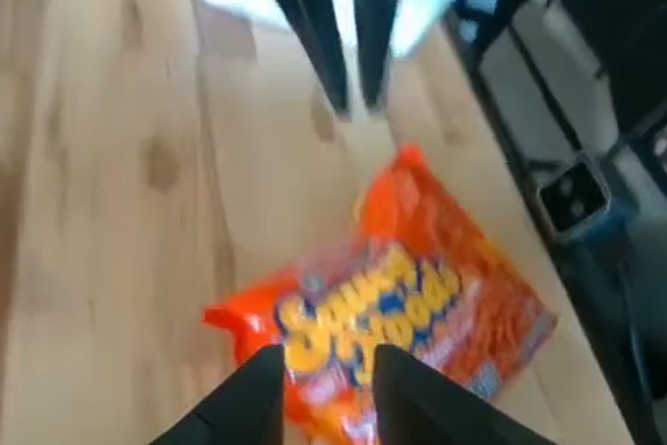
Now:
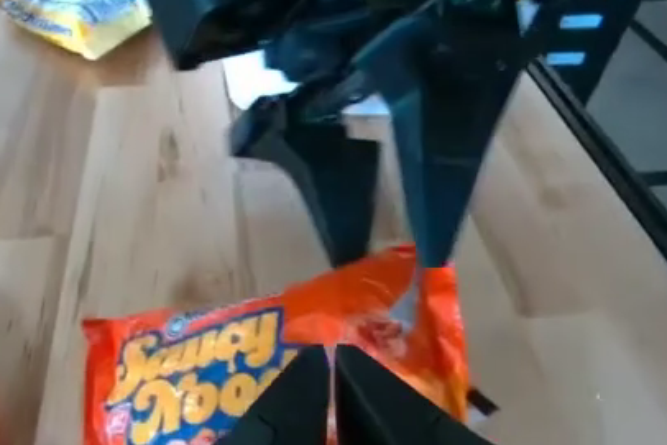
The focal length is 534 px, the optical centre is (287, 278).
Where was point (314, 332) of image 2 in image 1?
hidden
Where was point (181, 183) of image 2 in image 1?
[146, 55]
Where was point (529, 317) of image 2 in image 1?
hidden
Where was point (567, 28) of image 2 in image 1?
[470, 2]
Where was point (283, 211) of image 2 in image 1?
[239, 98]
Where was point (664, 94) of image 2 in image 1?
[516, 87]
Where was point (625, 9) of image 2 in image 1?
[511, 3]
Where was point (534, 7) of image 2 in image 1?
out of view
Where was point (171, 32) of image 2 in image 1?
moved
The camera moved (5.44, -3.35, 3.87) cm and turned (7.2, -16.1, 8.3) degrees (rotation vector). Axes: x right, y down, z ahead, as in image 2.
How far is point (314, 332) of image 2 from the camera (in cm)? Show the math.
Same point in image 1: hidden, so can't triangulate
Depth by eye ~ 19.1 cm
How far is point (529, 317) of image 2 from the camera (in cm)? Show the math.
Same point in image 1: hidden, so can't triangulate
Depth by eye ~ 25.6 cm
